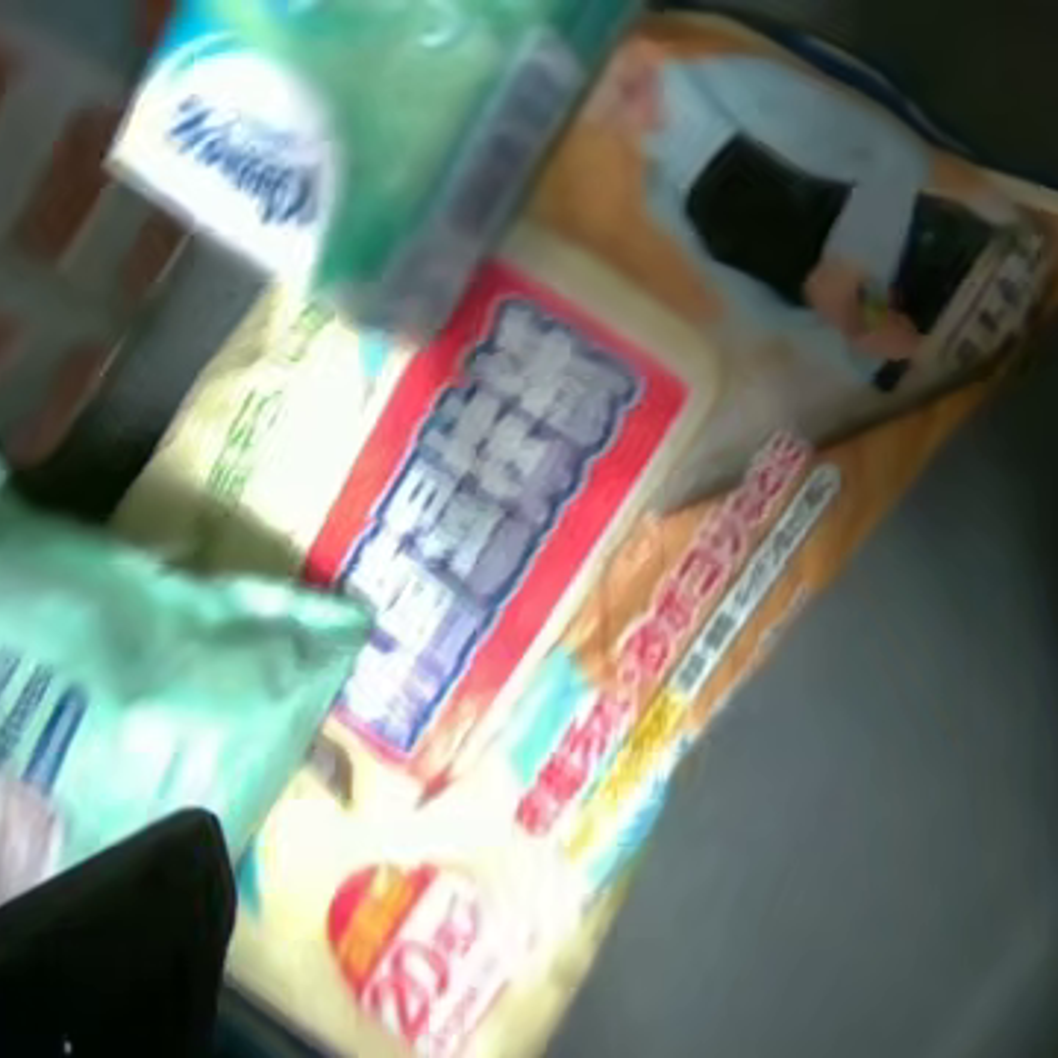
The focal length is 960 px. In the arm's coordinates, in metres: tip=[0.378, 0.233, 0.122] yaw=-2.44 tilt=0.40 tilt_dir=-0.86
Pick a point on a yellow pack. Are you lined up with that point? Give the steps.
Yellow pack: at (695, 559)
Going straight down, the gripper lands at: (666, 711)
Error right in the image ≈ 0.004 m
Error up in the image ≈ 0.025 m
Image right, in the arm's axes = (cos(yaw), sin(yaw)) = (cos(-2.44), sin(-2.44)) = (-0.764, -0.645)
Image up, in the arm's axes = (-sin(yaw), cos(yaw)) = (0.645, -0.764)
Move = error right × image right + error up × image up = 0.004 × (-0.764, -0.645) + 0.025 × (0.645, -0.764) = (0.013, -0.022) m
Target = tip + move = (0.378, 0.233) + (0.013, -0.022) = (0.391, 0.211) m
Length of the move = √(0.013² + (-0.022)²) = 0.026 m
Lined up (within 0.02 m)? 0.026 ≥ 0.02, so no
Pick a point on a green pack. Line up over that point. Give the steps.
Green pack: at (48, 677)
Going straight down, the gripper lands at: (666, 711)
Error right in the image ≈ -0.098 m
Error up in the image ≈ 0.007 m
Image right, in the arm's axes = (cos(yaw), sin(yaw)) = (cos(-2.44), sin(-2.44)) = (-0.764, -0.645)
Image up, in the arm's axes = (-sin(yaw), cos(yaw)) = (0.645, -0.764)
Move = error right × image right + error up × image up = -0.098 × (-0.764, -0.645) + 0.007 × (0.645, -0.764) = (0.079, 0.058) m
Target = tip + move = (0.378, 0.233) + (0.079, 0.058) = (0.457, 0.291) m
Length of the move = √(0.079² + 0.058²) = 0.098 m
Lined up before moving (within 0.02 m)? 0.098 ≥ 0.02, so no
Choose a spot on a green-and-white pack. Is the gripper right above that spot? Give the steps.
Green-and-white pack: at (312, 119)
Going straight down, the gripper lands at: (666, 711)
Error right in the image ≈ -0.046 m
Error up in the image ≈ 0.083 m
Image right, in the arm's axes = (cos(yaw), sin(yaw)) = (cos(-2.44), sin(-2.44)) = (-0.764, -0.645)
Image up, in the arm's axes = (-sin(yaw), cos(yaw)) = (0.645, -0.764)
Move = error right × image right + error up × image up = -0.046 × (-0.764, -0.645) + 0.083 × (0.645, -0.764) = (0.089, -0.034) m
Target = tip + move = (0.378, 0.233) + (0.089, -0.034) = (0.467, 0.199) m
Length of the move = √(0.089² + (-0.034)²) = 0.095 m
Lined up (within 0.02 m)? 0.095 ≥ 0.02, so no
